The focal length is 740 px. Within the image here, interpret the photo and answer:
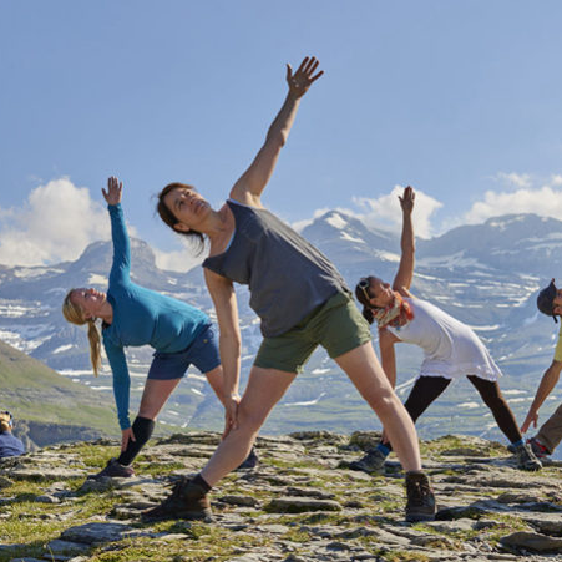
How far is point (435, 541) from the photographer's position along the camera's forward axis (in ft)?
25.0

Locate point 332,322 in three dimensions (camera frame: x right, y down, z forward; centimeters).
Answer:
(56, 45, 807)

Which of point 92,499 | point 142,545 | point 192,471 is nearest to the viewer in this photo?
point 142,545

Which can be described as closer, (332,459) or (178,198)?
(178,198)

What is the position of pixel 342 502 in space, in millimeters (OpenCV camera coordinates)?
(875, 3163, 10599)

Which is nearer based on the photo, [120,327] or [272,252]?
[272,252]

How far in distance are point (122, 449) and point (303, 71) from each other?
808 centimetres

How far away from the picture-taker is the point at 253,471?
14061mm

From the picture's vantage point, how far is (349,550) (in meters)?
7.49

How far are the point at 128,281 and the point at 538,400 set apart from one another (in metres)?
8.64

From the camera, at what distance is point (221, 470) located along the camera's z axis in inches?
344

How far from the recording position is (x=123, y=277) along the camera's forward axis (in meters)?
12.7

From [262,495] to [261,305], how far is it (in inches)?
178

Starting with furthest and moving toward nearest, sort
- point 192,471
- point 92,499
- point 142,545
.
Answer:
point 192,471 > point 92,499 > point 142,545

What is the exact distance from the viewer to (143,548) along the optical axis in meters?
7.49

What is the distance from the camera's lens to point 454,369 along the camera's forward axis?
1278cm

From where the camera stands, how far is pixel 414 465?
8.63 metres

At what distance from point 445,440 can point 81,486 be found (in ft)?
40.9

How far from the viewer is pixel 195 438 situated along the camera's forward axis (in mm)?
22022

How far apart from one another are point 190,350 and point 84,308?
7.31 ft

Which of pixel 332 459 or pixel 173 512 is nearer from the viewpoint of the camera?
pixel 173 512

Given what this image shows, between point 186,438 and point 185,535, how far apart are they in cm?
1421

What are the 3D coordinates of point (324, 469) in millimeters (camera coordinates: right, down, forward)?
(908, 3891, 15361)
